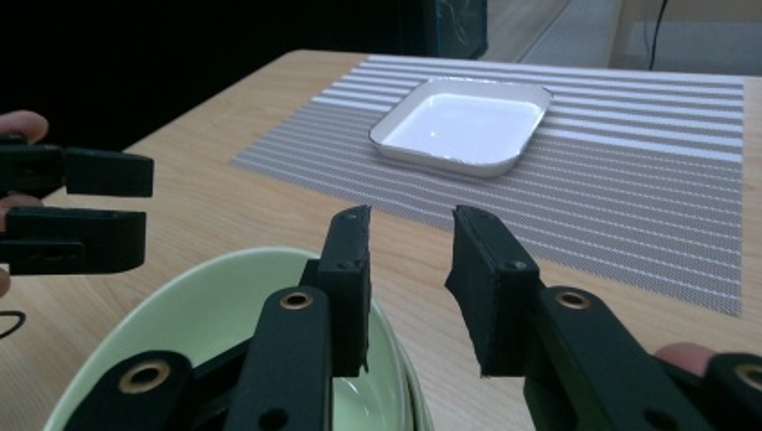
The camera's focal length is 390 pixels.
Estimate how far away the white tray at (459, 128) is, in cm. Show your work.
Real size: about 14.9 cm
Edges: (383, 117), (531, 134)
Size in pixels = sqrt((531 - 383)^2 + (134 - 117)^2) = 149 px
Distance from the camera = focal length * real size / size in pixels = 390 * 14.9 / 149 = 39.0 cm
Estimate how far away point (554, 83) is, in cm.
43.8
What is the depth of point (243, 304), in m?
0.162
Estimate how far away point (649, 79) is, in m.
0.409
